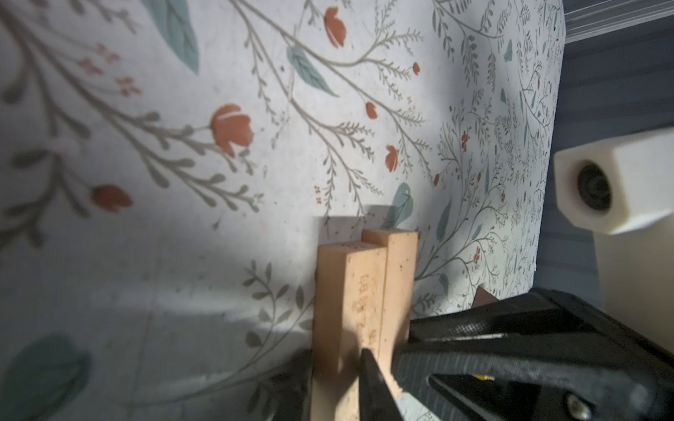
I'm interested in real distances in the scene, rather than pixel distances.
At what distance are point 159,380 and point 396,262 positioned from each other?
86 millimetres

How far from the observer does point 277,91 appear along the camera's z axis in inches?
3.10

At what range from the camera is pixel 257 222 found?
7.8cm

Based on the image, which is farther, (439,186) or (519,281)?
(519,281)

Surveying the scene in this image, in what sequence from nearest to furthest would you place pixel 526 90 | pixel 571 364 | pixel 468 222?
pixel 571 364 → pixel 468 222 → pixel 526 90

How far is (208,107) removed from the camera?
0.214ft

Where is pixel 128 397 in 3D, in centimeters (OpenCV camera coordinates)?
(-4.8, 4.0, 5.8)

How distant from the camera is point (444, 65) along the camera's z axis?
157mm

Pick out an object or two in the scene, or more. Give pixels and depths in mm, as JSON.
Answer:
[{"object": "floral mat", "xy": [166, 225], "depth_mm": 61}]

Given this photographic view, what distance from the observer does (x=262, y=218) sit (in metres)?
0.079

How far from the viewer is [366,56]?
0.106 m

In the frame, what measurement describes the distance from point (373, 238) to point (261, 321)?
0.053 meters

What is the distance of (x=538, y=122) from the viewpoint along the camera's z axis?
39.8 cm

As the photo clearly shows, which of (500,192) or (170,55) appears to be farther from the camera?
(500,192)

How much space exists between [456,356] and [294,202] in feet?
0.291

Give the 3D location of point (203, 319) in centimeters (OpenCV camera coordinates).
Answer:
(-3.6, 2.7, 6.8)

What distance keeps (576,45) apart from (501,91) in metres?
0.502

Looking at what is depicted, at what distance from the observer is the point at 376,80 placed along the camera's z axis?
0.367 feet
